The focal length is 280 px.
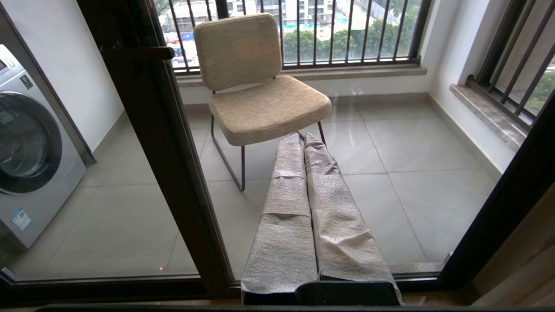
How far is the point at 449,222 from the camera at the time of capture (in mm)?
1425

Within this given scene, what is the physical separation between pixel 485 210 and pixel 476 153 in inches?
47.19

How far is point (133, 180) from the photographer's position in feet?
5.74

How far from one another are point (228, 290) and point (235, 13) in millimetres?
1792

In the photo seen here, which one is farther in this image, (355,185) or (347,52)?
(347,52)

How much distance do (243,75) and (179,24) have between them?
0.70 meters

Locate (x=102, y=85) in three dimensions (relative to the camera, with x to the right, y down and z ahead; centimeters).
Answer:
(-128.0, -57.3, 203.5)

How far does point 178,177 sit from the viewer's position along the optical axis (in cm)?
68.3

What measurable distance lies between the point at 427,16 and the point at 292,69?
103.4cm

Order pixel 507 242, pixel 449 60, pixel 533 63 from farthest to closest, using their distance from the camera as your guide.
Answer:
pixel 449 60 > pixel 533 63 > pixel 507 242

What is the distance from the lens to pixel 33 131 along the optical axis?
1.42 metres

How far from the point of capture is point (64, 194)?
5.269 ft

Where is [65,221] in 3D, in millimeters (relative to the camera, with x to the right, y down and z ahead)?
(-1181, 317, 1547)

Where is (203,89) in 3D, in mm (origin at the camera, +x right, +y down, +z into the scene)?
(-589, -580, 2195)

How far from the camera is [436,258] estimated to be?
4.200 ft

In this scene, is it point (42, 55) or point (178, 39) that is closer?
point (42, 55)

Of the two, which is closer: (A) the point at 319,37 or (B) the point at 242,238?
(B) the point at 242,238

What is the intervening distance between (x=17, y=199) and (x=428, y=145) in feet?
7.53

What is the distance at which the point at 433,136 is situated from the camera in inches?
75.55

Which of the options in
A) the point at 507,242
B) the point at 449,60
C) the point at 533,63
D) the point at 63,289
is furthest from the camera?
the point at 449,60

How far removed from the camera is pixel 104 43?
47.5 centimetres

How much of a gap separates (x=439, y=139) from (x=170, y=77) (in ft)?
6.11

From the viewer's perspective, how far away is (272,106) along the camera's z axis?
159.8 cm
